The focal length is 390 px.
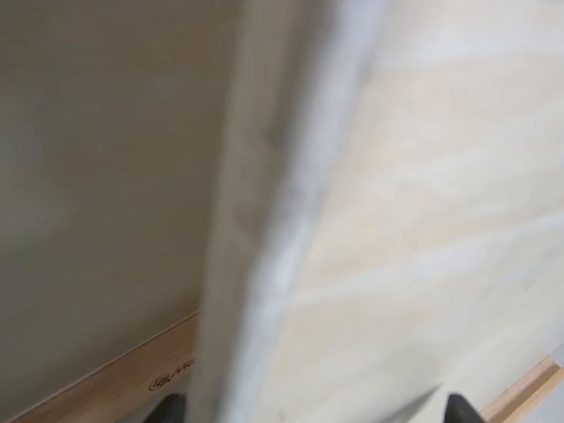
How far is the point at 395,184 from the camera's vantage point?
4.3cm

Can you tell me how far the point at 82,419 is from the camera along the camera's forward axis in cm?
18.0

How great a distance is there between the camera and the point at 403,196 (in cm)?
4.5

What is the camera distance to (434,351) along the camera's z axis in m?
0.083

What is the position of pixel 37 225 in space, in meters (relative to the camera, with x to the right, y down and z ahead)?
(-0.073, 0.004, 0.126)

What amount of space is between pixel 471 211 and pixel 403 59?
25 millimetres

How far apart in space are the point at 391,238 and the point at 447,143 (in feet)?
0.043

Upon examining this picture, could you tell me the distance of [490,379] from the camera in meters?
0.135

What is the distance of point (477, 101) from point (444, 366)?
0.238ft

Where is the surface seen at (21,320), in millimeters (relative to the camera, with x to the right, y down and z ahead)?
(-88, 35, 144)

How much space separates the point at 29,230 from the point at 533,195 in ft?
0.438

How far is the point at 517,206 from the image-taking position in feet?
0.186

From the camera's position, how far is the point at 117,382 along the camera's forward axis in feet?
0.621

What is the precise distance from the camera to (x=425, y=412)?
4.33 inches

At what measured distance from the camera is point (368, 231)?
4.6cm

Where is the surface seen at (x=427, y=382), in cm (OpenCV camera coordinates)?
(3.6, 4.0, 9.4)
